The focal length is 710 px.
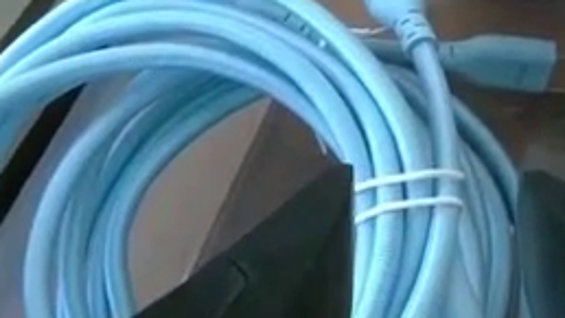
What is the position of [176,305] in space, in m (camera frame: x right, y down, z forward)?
(-0.009, 0.013, 0.069)

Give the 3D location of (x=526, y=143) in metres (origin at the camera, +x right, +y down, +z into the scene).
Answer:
(0.082, -0.005, 0.232)

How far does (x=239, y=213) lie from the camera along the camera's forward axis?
0.878 ft

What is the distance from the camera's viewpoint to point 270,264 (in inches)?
2.99

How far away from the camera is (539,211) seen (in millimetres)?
91

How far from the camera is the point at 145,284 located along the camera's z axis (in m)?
0.265

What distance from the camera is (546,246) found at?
3.51 inches

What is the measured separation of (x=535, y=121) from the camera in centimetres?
23.4

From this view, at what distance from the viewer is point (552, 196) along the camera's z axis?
0.091 metres

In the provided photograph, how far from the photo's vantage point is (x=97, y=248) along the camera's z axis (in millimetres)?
212

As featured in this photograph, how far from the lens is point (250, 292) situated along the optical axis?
0.230ft

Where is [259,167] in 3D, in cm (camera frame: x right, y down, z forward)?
(-0.8, 0.3, 27.2)
